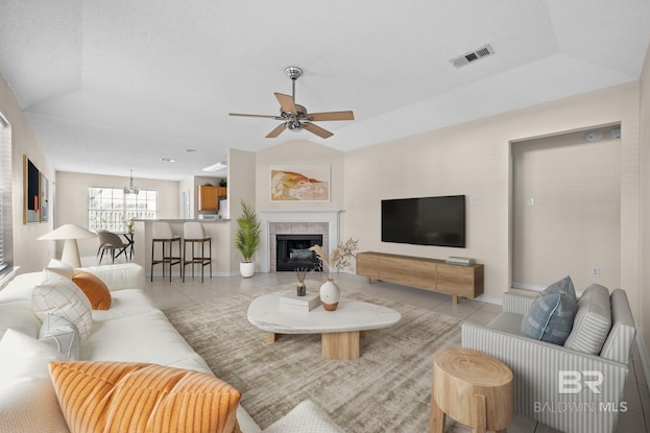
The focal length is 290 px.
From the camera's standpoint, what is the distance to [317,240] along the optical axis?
6.15 metres

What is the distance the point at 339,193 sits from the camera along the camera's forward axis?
19.7 feet

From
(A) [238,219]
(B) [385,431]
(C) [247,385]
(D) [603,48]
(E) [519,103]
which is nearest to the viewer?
(B) [385,431]

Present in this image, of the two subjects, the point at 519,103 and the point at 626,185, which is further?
the point at 519,103

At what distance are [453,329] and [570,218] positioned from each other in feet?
7.29

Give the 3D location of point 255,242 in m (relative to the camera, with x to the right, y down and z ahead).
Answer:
(-1.37, 0.51, 5.78)

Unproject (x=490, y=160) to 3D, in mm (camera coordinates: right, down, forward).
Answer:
(2273, -774, 3993)

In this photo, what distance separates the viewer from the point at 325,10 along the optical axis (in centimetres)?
221

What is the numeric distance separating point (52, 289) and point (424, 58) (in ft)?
11.4

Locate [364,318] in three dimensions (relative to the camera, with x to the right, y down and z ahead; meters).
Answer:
(0.33, 0.84, 2.42)

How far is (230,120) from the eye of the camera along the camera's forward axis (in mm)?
4556

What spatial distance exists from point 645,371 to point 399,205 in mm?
3343

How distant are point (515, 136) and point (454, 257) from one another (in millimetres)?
1783

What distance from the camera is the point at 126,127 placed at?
4773 millimetres

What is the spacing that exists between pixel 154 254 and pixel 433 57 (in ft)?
18.6

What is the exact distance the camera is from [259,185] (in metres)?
6.14

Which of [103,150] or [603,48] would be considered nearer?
[603,48]

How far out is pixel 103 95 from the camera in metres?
3.60

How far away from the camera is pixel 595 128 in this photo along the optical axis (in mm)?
3334

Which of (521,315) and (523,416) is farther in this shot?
(521,315)

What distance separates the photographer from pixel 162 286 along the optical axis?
16.2 feet

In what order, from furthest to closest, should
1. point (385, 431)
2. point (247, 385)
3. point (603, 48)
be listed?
1. point (603, 48)
2. point (247, 385)
3. point (385, 431)

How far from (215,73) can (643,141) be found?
163 inches
